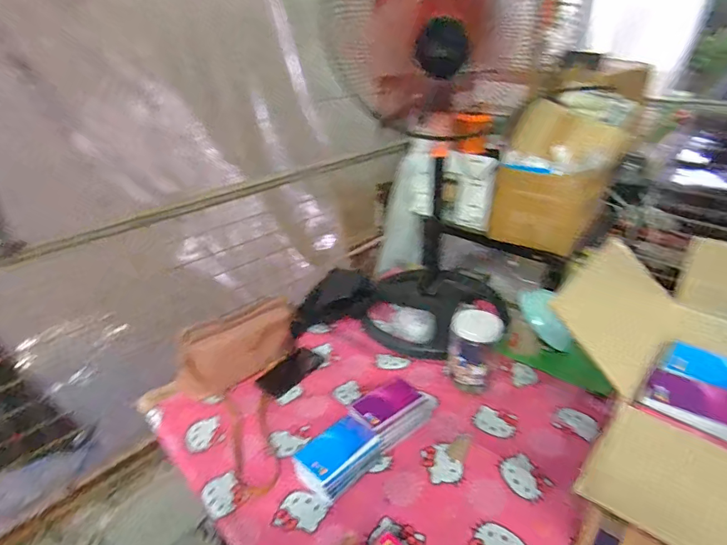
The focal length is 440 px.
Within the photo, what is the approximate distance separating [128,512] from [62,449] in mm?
204

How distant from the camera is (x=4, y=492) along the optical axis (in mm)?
816

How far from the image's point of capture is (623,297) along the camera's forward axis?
730mm

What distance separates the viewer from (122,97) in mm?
1254

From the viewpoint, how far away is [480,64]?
5.936 feet

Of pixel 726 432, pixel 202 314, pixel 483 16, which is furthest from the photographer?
pixel 483 16

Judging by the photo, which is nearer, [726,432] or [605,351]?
[726,432]

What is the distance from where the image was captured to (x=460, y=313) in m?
0.917

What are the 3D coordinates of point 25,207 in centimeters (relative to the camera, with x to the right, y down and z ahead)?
(-83.6, -16.1, 107.6)

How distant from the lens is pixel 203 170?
5.089 feet

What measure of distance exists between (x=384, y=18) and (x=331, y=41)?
0.997ft

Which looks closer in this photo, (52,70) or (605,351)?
(605,351)

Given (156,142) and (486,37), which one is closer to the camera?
(156,142)

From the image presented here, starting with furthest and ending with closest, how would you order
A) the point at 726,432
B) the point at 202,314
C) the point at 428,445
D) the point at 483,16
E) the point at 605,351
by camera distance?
the point at 483,16 → the point at 202,314 → the point at 428,445 → the point at 605,351 → the point at 726,432

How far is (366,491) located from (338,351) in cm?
37.0

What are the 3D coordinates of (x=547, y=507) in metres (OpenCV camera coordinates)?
(0.298, 0.382, 0.706)

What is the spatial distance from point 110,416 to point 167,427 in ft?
0.555

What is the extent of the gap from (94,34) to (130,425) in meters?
1.144

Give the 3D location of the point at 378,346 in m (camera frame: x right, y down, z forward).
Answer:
(0.037, 0.181, 1.067)

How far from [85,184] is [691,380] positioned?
142.9 cm

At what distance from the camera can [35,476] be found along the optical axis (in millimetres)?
851

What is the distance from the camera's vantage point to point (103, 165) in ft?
4.098

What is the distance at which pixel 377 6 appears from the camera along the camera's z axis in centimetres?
210.3
